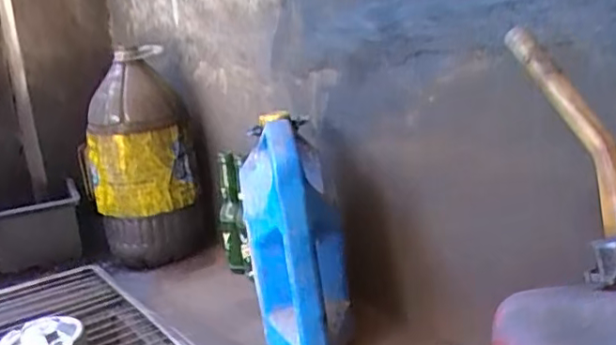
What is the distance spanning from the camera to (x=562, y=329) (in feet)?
1.247

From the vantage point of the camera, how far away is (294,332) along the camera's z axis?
73.2cm

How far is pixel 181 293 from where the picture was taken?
1.009 meters

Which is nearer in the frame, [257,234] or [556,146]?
[556,146]

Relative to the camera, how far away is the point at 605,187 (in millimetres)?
405

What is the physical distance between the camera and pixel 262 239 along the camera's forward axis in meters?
0.728

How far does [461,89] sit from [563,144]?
0.434 ft

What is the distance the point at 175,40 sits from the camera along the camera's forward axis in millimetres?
1226

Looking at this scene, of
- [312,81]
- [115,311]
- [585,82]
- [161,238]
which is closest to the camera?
[585,82]

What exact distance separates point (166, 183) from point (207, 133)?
124mm

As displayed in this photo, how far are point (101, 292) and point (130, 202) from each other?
17.4 centimetres

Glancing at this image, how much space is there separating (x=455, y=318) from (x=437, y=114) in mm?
255

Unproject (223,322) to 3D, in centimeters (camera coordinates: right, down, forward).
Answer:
(-12.7, 22.5, 87.8)

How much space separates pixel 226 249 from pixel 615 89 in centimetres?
73.6

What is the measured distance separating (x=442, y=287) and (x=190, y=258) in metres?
0.558

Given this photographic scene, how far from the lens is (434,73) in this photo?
69.6cm

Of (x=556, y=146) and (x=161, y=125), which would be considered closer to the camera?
(x=556, y=146)

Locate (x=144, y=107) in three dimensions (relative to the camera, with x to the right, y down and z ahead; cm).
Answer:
(-29.9, -11.9, 106.8)

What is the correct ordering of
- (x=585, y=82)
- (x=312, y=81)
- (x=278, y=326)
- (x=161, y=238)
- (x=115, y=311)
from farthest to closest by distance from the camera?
(x=161, y=238)
(x=115, y=311)
(x=312, y=81)
(x=278, y=326)
(x=585, y=82)

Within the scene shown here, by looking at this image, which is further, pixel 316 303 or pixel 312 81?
pixel 312 81

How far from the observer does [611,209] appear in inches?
15.92

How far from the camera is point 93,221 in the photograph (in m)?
1.194

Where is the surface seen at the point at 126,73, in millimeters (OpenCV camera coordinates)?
(-333, -181, 1072)
